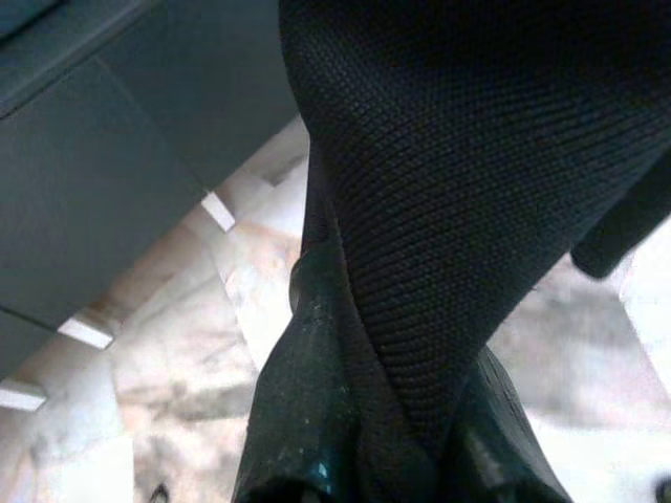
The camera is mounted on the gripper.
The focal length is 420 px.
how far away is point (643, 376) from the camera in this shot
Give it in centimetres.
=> It's 67.3 centimeters away.
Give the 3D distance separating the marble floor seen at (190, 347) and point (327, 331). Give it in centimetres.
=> approx 90.9 centimeters
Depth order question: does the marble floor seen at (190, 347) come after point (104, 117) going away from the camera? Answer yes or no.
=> yes
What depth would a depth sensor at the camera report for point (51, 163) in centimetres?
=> 57.3 centimeters or so.
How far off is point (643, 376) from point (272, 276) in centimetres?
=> Roughly 70.1 centimeters in a straight line.
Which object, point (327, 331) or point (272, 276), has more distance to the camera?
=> That would be point (272, 276).
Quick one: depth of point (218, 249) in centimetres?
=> About 100.9 centimeters.
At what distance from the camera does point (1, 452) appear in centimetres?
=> Estimated at 88.7 centimeters.
